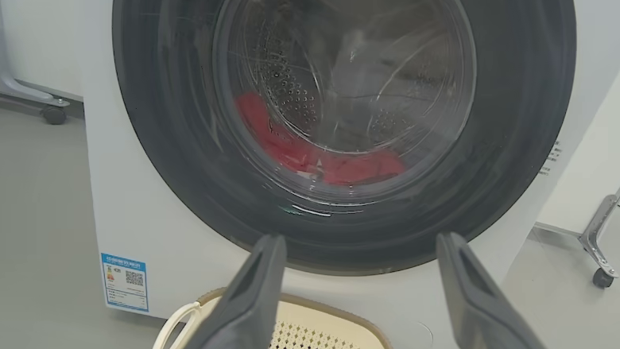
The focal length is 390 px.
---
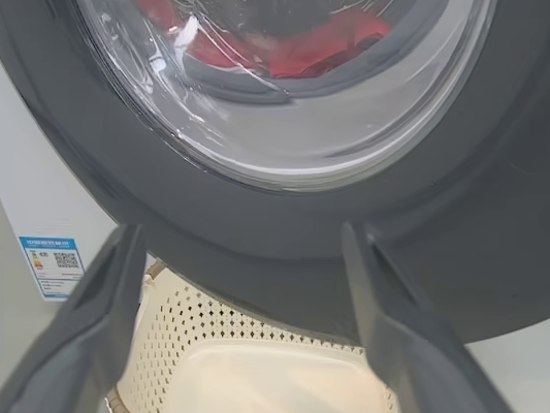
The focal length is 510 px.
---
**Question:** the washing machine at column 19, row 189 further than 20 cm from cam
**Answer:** Yes

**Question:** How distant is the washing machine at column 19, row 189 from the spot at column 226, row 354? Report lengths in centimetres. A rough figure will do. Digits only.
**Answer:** 28

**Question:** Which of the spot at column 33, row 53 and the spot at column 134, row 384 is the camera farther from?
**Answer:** spot at column 134, row 384

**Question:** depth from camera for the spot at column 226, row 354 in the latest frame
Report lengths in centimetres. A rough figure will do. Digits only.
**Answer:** 57

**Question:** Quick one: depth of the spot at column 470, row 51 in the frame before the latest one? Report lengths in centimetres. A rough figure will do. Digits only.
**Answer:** 37

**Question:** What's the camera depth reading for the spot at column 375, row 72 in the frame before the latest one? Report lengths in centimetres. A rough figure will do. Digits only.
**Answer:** 44

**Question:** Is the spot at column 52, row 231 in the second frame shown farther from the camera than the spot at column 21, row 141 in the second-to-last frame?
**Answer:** No

